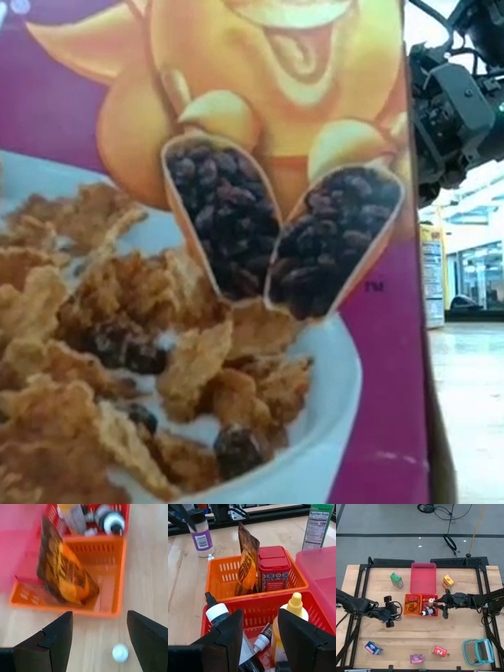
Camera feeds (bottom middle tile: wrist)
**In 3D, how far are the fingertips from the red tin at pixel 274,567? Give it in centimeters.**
About 11.9 centimeters

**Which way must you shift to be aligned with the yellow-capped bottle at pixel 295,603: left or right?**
Right

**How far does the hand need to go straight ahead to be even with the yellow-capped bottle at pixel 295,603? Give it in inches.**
About 0.5 inches

